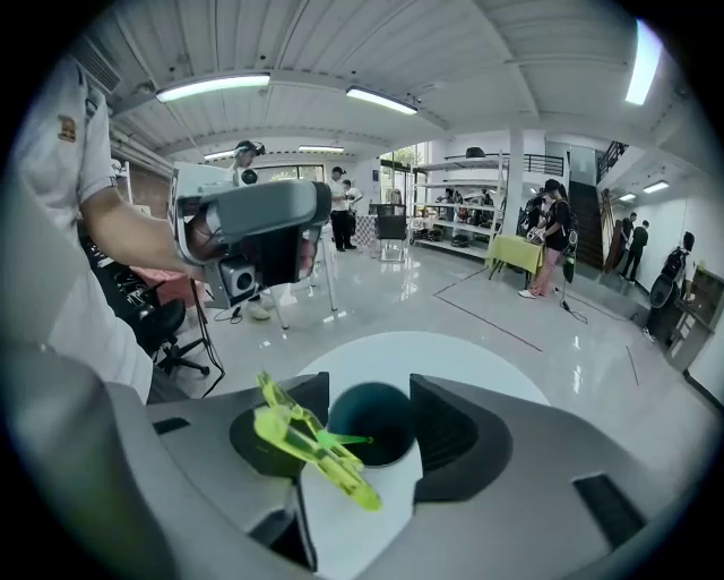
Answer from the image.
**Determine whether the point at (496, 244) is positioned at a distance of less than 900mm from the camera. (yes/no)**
No

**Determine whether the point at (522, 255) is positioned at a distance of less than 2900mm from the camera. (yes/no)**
Yes

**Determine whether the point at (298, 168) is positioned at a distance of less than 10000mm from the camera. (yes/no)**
Yes

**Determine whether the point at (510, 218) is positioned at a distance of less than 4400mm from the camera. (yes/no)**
Yes

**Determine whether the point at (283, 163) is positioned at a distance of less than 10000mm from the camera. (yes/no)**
Yes

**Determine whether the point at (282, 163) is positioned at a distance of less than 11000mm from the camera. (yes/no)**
Yes

